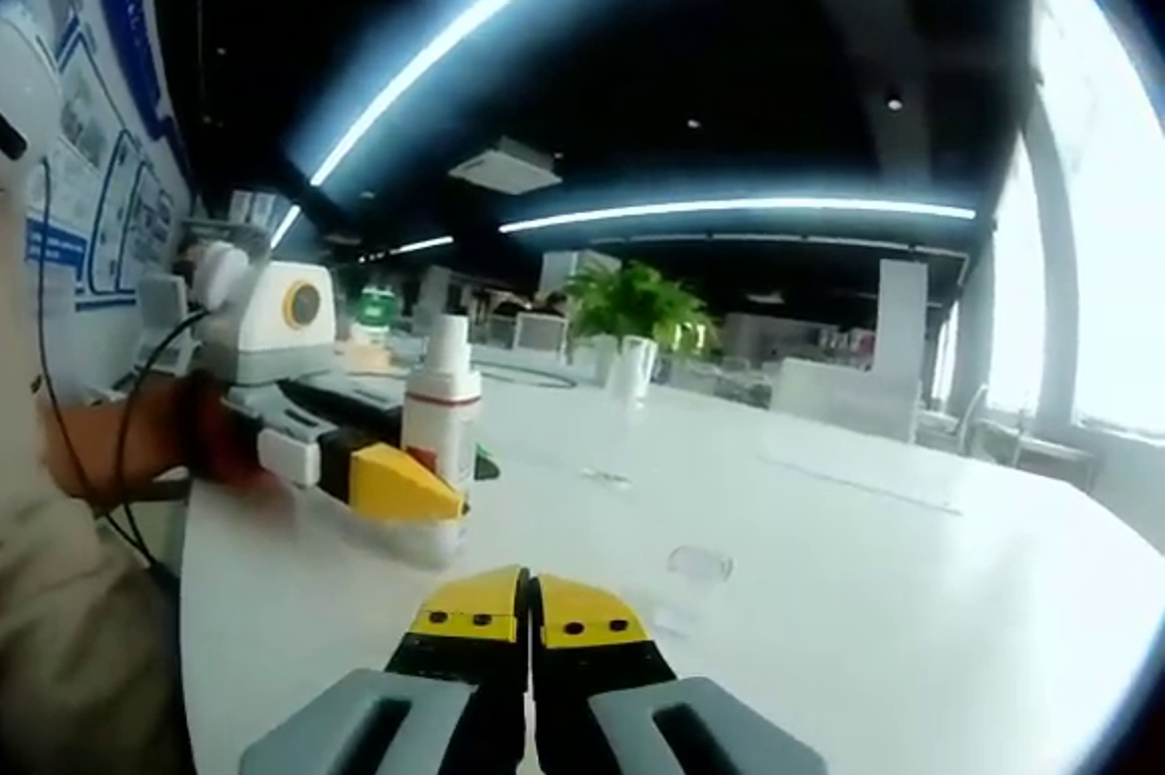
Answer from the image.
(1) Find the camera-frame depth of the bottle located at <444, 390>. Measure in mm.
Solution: 170 millimetres
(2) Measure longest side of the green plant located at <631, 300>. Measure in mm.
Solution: 340 millimetres
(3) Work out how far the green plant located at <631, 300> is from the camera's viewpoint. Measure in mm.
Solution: 922 millimetres
